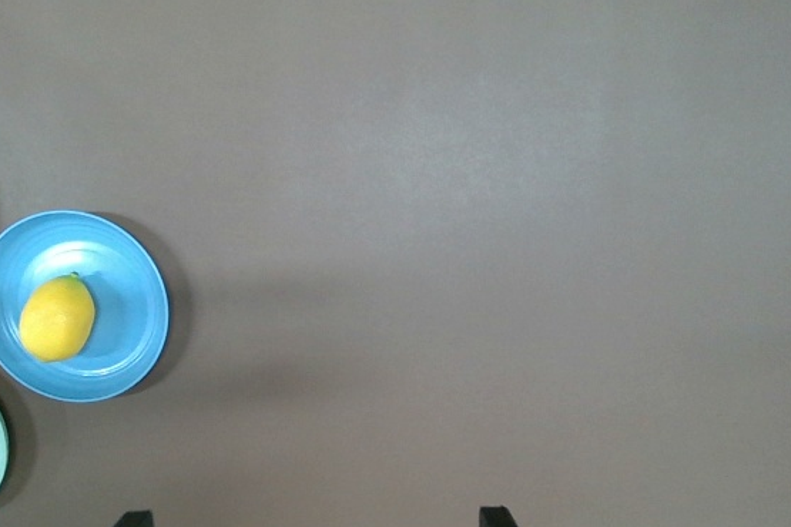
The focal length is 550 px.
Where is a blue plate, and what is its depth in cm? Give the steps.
Location: (130, 278)
Endpoints: (72, 211), (72, 402)
Apparent span = 402 - 211 = 191 px
Physical span: about 19.6 cm
Depth = focal length * physical span / apparent span = 550 * 19.6 / 191 = 56.4 cm
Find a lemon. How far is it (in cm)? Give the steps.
Location: (57, 316)
Endpoints: (27, 351), (88, 290)
Apparent span = sqrt((88 - 27)^2 + (351 - 290)^2) = 86 px
Physical span: about 7.8 cm
Depth = focal length * physical span / apparent span = 550 * 7.8 / 86 = 49.9 cm
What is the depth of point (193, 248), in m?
0.569
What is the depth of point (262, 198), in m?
0.560
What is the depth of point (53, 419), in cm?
60.3
